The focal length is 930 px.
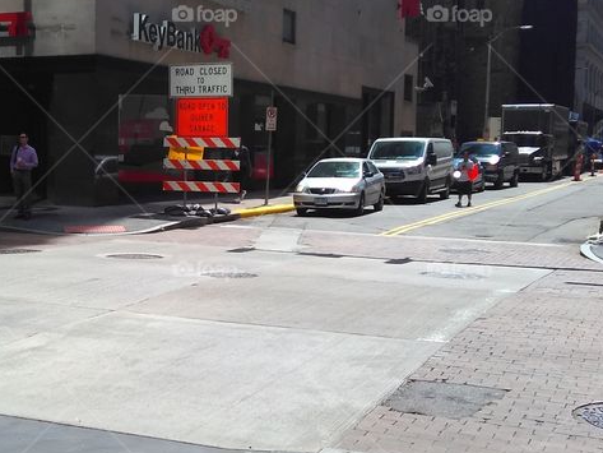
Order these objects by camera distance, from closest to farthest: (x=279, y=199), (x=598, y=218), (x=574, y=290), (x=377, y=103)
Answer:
(x=574, y=290), (x=598, y=218), (x=279, y=199), (x=377, y=103)

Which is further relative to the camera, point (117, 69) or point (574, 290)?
point (117, 69)

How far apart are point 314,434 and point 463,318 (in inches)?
186

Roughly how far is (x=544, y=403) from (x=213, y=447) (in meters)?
2.69

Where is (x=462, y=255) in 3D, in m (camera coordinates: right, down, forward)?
(2.80, 0.52, 16.97)

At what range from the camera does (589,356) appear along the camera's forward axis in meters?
8.69

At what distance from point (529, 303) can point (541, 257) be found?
5.70 metres

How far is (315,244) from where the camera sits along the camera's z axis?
59.6 ft

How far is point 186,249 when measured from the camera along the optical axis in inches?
657

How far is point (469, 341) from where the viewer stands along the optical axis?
9167 millimetres

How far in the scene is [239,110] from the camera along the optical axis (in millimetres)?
31429

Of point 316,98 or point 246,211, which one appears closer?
point 246,211

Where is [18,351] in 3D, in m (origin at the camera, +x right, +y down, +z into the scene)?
(-2.46, 1.09, 7.90)

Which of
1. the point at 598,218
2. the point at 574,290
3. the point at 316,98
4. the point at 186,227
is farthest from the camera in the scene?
the point at 316,98

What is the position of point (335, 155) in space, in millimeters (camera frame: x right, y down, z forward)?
(1408, -3011, 39891)

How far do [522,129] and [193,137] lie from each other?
30835 mm

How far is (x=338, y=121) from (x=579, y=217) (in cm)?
1648

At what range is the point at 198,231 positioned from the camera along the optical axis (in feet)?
66.5

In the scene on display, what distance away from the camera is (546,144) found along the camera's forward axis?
49364mm

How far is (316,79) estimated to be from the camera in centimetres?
3747

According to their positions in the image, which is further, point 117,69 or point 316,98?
point 316,98

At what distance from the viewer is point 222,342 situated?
860 centimetres

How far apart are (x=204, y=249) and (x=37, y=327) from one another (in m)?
7.87
